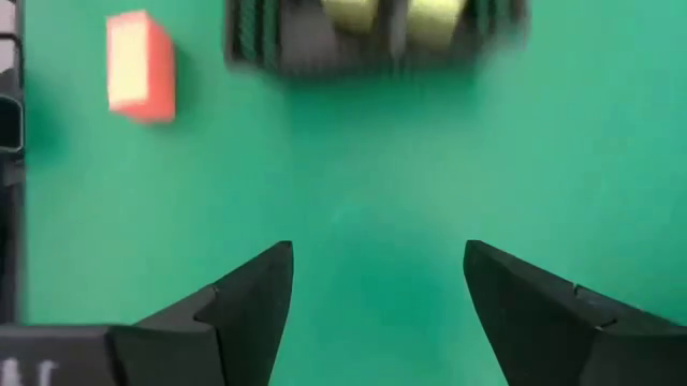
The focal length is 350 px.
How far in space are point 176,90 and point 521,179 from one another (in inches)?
9.37

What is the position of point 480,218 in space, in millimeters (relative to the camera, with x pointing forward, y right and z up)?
(202, 77, -13)

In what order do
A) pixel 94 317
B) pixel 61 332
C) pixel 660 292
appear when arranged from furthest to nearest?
pixel 94 317, pixel 660 292, pixel 61 332

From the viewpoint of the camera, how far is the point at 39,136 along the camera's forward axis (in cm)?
26.2

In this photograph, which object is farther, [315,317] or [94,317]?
[94,317]

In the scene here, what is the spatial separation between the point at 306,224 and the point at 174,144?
0.369ft

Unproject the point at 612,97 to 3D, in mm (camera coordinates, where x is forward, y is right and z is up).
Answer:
(201, 155, 57)

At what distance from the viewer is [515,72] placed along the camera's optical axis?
8.38 inches

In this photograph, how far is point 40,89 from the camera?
27.0 centimetres

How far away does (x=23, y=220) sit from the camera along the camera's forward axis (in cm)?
25.2

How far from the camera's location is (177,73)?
0.827 ft

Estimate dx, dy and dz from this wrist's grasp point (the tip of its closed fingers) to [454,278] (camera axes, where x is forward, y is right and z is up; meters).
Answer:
(0.090, 0.051, -0.029)

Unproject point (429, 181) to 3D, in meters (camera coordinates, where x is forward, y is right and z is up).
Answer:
(0.210, 0.050, 0.008)

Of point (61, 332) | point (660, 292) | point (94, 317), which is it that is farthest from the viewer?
point (94, 317)

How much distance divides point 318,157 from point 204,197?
81 millimetres

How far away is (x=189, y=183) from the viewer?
0.236 metres

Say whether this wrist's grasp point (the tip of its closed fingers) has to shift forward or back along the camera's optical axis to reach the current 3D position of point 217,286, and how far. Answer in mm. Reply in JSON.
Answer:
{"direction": "back", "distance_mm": 36}

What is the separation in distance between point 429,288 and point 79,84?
295 millimetres

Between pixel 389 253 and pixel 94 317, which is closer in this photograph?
pixel 389 253

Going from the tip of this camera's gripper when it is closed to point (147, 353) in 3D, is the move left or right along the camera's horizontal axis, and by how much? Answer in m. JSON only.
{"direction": "left", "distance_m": 0.034}

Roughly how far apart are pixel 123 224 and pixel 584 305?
0.864ft

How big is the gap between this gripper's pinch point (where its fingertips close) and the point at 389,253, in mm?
100

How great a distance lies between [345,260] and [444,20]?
0.485 feet

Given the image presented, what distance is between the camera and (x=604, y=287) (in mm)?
185

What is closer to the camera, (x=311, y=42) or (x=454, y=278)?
(x=454, y=278)

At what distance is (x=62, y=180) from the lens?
0.253 m

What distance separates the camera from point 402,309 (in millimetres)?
201
